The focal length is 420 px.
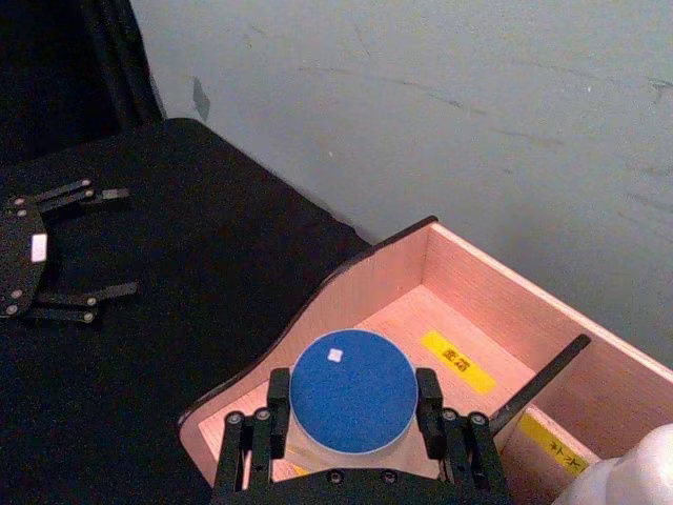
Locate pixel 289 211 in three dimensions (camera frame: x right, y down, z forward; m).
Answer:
(-0.055, -0.050, 0.513)

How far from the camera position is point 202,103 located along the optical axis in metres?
0.68

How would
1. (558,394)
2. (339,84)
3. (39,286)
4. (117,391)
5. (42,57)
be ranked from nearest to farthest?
(558,394) < (39,286) < (117,391) < (339,84) < (42,57)

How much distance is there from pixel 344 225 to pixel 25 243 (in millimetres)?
308

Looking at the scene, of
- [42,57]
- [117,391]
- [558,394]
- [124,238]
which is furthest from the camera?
[42,57]

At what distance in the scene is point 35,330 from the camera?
15.20 inches

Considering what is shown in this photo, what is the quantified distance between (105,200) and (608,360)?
0.32 metres

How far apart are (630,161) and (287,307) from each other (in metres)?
0.29

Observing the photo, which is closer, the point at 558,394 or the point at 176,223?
the point at 558,394

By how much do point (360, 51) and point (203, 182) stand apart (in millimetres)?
310

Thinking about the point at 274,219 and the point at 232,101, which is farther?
the point at 232,101

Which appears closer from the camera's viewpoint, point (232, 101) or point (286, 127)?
point (286, 127)

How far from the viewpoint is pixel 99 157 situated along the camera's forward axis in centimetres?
64.1

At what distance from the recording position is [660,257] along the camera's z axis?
0.789ft

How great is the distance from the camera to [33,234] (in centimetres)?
26.6

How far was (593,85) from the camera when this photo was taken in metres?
0.23

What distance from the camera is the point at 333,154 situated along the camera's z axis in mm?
456

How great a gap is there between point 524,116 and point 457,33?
71 mm

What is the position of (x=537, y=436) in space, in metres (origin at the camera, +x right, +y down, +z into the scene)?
(0.090, 0.081, 0.181)

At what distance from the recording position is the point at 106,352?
365 mm

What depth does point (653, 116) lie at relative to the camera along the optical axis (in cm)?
21.1

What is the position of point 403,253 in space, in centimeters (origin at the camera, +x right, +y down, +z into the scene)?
(4.3, 0.0, 26.0)

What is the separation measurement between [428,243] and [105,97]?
769 mm
